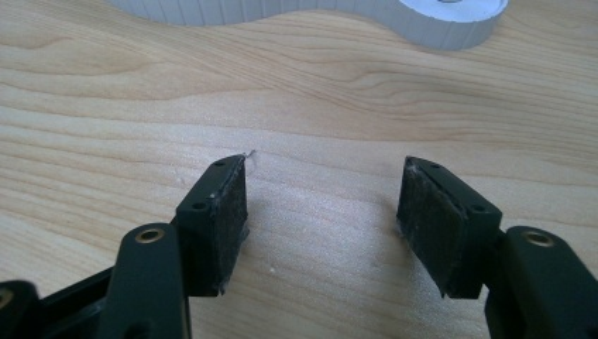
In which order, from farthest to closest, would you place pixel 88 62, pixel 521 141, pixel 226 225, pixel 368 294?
pixel 88 62, pixel 521 141, pixel 368 294, pixel 226 225

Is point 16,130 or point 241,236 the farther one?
point 16,130

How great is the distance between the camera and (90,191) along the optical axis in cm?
11.2

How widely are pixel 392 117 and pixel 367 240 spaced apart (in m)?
0.055

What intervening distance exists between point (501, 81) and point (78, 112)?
18.9 centimetres

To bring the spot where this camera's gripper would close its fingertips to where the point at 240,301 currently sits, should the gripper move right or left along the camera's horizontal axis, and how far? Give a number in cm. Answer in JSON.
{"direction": "left", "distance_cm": 2.7}

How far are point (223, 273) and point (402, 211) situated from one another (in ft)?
0.201

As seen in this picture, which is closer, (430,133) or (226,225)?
(226,225)

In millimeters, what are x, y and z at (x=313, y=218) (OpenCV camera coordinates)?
(6, 17, 107)

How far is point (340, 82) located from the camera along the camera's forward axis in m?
0.139

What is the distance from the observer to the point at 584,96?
0.446 ft

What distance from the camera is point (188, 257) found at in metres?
0.069

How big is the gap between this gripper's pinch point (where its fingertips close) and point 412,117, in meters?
0.053

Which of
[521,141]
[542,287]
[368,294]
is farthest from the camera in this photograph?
[521,141]

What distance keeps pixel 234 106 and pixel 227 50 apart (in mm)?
36

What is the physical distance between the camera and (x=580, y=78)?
5.57 inches

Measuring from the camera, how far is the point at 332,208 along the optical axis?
0.109 m

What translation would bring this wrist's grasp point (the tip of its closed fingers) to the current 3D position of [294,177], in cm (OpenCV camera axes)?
(-1.0, -0.6, 0.3)

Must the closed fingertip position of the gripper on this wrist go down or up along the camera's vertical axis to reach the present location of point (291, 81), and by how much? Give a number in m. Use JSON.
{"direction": "up", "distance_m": 0.049}

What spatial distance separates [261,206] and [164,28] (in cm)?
11.3

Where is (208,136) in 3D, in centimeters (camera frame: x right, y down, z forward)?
(-3.6, -1.4, 12.4)

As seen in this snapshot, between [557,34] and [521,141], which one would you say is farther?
[557,34]

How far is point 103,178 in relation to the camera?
0.114m

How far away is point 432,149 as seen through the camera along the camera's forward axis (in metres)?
0.122

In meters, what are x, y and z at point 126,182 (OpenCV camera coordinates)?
(-0.064, 0.005, 0.113)

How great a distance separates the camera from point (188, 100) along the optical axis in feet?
0.436

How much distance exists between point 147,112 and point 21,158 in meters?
0.049
